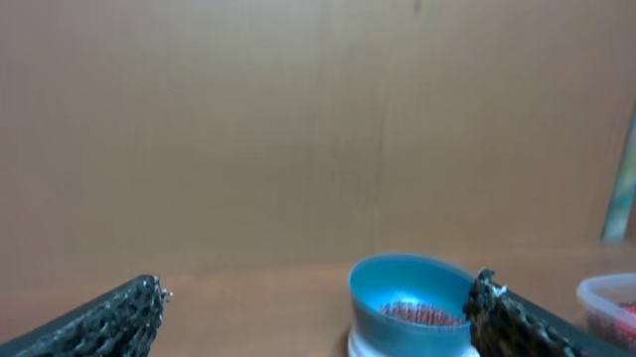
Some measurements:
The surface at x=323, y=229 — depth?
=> 66.3cm
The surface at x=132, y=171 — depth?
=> 55.1cm
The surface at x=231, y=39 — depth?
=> 54.4cm
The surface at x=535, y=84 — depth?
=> 71.1cm
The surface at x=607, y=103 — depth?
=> 77.2cm
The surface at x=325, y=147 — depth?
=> 62.7cm
